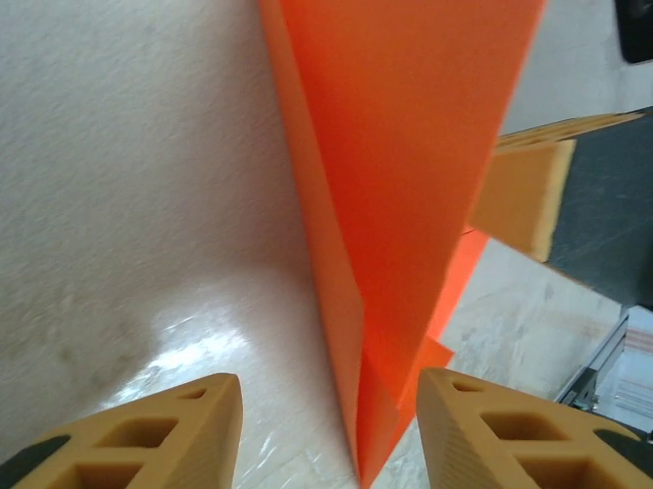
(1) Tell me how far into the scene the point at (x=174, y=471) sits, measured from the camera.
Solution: The camera is 0.057 metres from the point at (x=174, y=471).
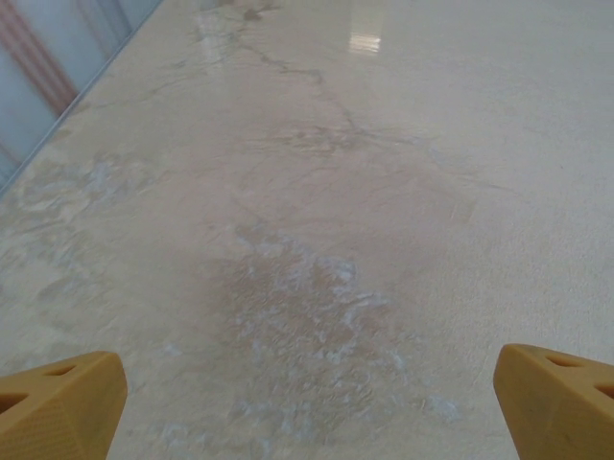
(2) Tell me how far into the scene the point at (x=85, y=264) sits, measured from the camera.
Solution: The camera is 0.209 metres from the point at (x=85, y=264).
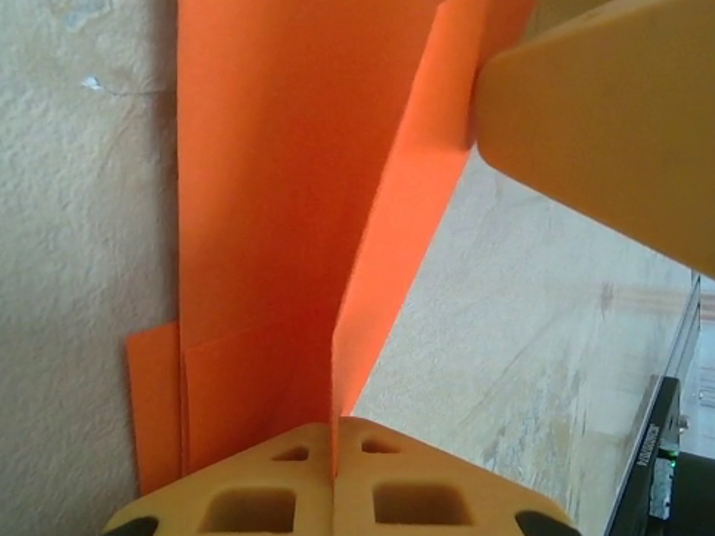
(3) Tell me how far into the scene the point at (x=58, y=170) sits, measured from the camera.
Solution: The camera is 0.063 metres from the point at (x=58, y=170).
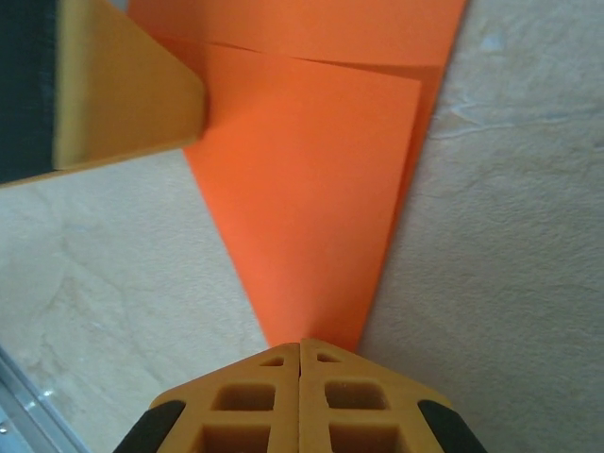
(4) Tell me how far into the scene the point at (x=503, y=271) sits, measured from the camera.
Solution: The camera is 0.070 metres from the point at (x=503, y=271).
